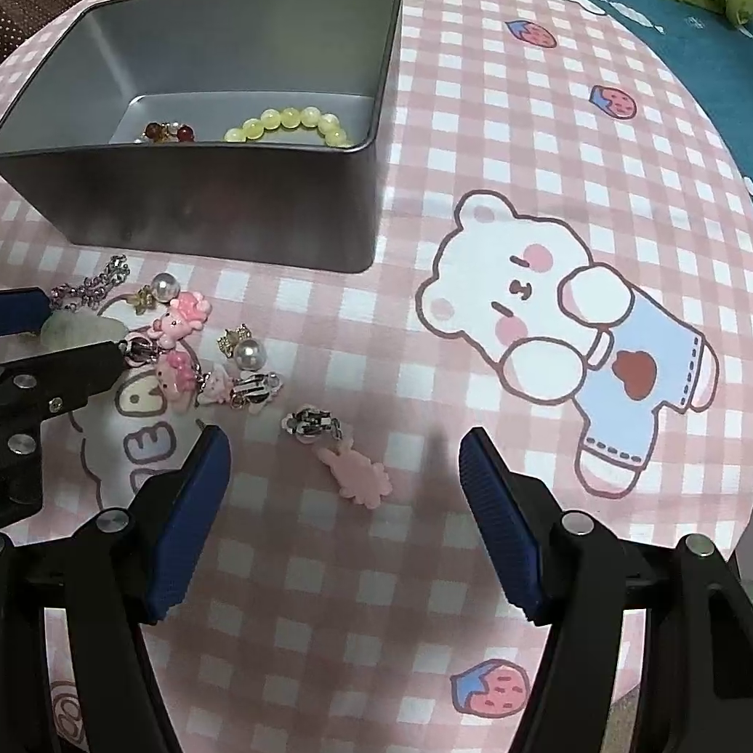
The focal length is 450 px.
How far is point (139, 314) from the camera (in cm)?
16.5
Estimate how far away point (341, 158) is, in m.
0.10
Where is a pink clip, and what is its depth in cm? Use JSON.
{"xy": [188, 312], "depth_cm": 16.2}
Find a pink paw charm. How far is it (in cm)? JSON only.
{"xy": [362, 479], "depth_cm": 14.1}
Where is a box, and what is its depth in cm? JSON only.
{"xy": [212, 56], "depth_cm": 17.8}
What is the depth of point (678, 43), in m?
0.62
